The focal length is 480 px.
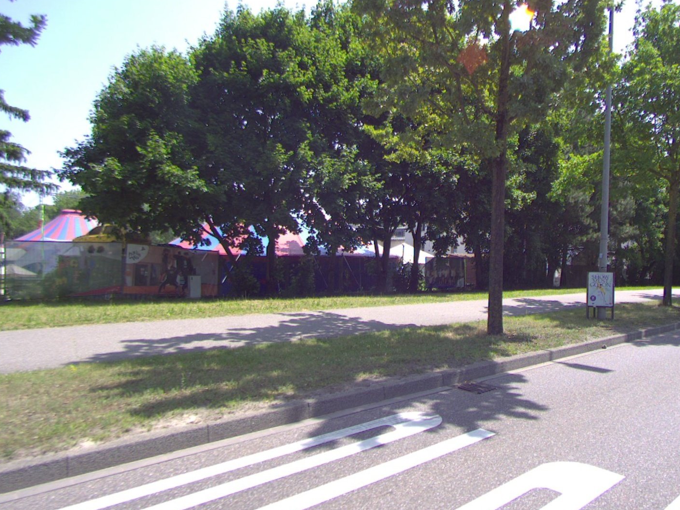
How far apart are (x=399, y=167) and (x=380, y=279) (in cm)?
739

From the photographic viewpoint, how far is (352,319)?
34.1ft

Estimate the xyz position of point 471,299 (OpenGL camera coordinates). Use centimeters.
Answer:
(446, -142, -1577)

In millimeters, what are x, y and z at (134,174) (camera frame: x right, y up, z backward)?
(-6305, 2402, -15420)

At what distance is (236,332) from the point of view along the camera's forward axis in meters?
8.58

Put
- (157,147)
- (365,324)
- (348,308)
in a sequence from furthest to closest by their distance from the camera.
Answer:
(157,147) > (348,308) > (365,324)

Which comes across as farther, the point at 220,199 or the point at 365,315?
the point at 220,199

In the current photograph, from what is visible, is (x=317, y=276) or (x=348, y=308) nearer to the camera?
(x=348, y=308)

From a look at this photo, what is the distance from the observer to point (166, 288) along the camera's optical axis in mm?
18617

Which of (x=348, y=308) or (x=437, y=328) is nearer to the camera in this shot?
(x=437, y=328)

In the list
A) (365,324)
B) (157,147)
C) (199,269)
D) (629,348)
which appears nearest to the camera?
(629,348)

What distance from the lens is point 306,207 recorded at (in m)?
16.8

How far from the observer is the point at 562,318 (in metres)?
11.6

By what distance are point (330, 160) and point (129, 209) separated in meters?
7.27

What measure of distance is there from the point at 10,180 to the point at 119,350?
9660 mm

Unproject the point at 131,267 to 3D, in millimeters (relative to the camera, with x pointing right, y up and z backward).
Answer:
(-7472, -429, -17937)

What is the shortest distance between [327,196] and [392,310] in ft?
19.1

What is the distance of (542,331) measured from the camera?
364 inches

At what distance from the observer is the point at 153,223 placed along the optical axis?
16.5 meters

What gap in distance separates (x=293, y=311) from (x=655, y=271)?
1756 inches

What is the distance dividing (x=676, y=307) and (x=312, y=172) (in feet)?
40.3

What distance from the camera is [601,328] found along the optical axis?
9.57 meters

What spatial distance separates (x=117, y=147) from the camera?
16.3 meters
